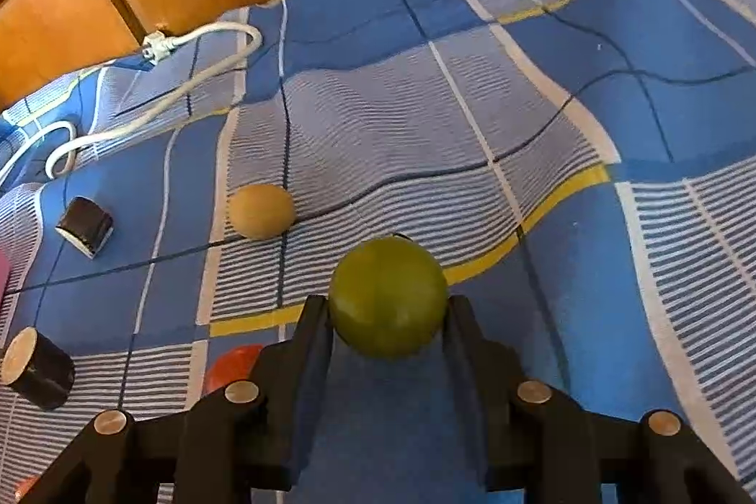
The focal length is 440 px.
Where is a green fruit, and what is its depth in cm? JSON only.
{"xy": [389, 295], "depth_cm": 10.8}
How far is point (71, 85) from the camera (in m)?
0.38
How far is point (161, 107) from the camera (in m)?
0.29
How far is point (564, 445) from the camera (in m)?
0.06
